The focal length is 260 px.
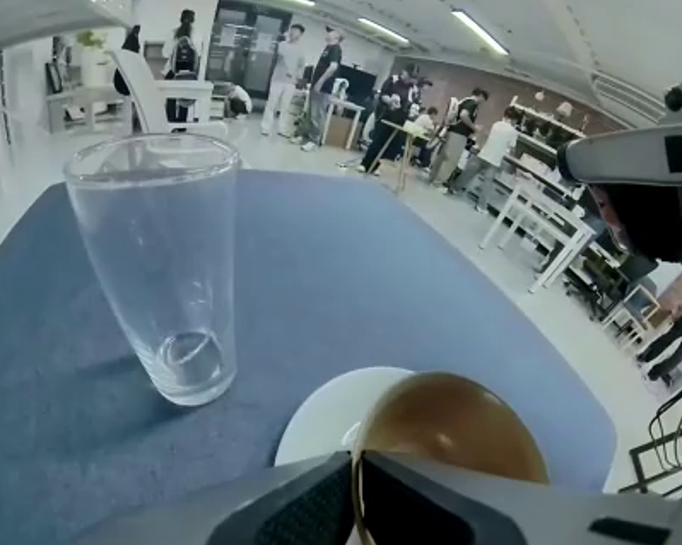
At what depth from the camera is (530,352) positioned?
25.3 cm

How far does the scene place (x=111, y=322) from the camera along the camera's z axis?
15.5cm

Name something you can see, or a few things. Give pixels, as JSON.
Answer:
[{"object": "brown bowl", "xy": [458, 422]}]

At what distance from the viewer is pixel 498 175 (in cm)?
412.5

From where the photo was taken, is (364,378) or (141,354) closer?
(141,354)

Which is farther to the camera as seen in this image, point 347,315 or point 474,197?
point 474,197

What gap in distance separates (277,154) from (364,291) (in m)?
3.52

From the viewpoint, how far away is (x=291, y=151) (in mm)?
3572

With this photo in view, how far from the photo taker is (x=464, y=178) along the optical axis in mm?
4348

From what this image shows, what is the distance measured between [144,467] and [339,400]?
0.12m

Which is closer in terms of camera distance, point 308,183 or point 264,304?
point 264,304

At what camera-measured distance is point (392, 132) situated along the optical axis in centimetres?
320.5

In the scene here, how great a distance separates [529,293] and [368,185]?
98.83 inches

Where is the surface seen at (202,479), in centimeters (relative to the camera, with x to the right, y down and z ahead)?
(-7.4, 10.3, 9.8)

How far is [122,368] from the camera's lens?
0.13 meters

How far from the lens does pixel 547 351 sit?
0.27m

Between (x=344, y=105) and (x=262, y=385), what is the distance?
4.71 metres

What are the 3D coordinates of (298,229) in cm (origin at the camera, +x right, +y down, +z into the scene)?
(-5.2, -5.3, 31.9)
